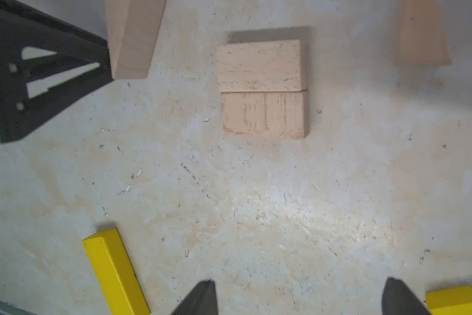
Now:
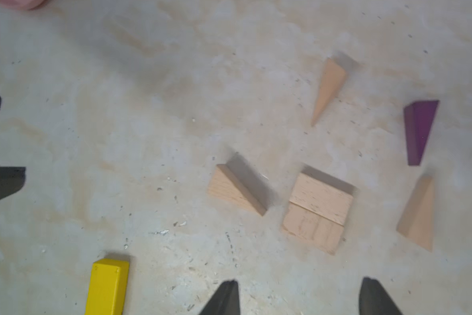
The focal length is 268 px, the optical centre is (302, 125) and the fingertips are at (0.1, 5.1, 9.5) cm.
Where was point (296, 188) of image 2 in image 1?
[219, 69]
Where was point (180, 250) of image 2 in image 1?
[150, 201]
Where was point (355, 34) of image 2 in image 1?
out of view
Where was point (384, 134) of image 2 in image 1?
out of view
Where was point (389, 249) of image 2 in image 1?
[390, 94]
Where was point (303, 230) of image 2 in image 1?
[250, 122]
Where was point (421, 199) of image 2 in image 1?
out of view
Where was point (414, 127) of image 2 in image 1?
out of view
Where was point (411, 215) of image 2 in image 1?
[400, 23]
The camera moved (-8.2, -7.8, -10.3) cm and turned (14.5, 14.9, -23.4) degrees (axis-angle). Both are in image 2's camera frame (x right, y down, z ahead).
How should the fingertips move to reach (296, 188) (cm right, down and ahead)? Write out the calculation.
Same point in image 1: (219, 69)
Lens distortion: small
With the camera's turn undone = (219, 69) rotated by (-14.5, -14.9, 23.4) degrees = (160, 89)
Parallax in x = 160 − 296 = -136 px
Pixels from centre = 160 − 302 = -142 px
Depth = (focal length × move right − pixels from centre × move ahead) / parallax = (268 × (-8.2) − (-142) × (-10.3)) / (-136) = (-2197.6 − 1462.6) / (-136) = -3660.2 / (-136) = 26.9 cm
Right of the camera ≈ -0.6 cm
Down from the camera ≈ 5.9 cm
From the fingertips = (right, down, depth) − fingertips = (-0.6, 5.9, 26.9) − (0.1, 5.1, 9.5) = (-0.7, 0.8, 17.4) cm
Is that point where the fingertips would close? no
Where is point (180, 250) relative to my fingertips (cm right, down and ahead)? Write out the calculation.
Same point in image 1: (150, 201)
Lens distortion: small
With the camera's turn undone = (150, 201) rotated by (-14.5, -14.9, 23.4) degrees = (-24, 198)
Parallax in x = -24 − 180 = -204 px
Pixels from centre = -24 − 302 = -326 px
Depth = (focal length × move right − pixels from centre × move ahead) / parallax = (268 × (-8.2) − (-326) × (-10.3)) / (-204) = (-2197.6 − 3357.8) / (-204) = -5555.4 / (-204) = 27.2 cm
Right of the camera ≈ -12.5 cm
Down from the camera ≈ 11.9 cm
From the fingertips = (right, down, depth) − fingertips = (-12.5, 11.9, 27.2) − (0.1, 5.1, 9.5) = (-12.6, 6.8, 17.7) cm
Is that point where the fingertips would close? no
